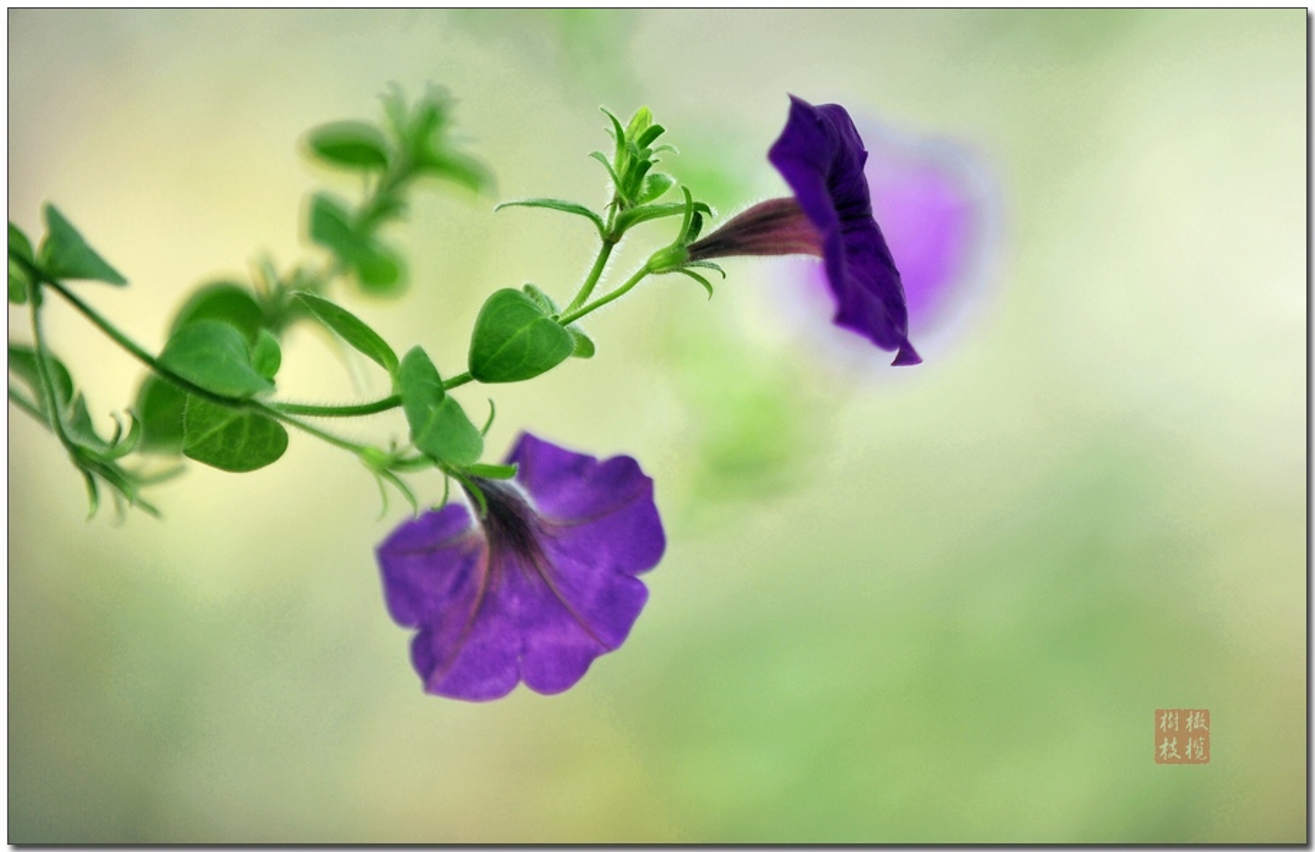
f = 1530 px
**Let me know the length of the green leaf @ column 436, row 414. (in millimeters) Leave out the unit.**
22

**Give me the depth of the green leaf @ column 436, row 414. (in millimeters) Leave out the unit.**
270

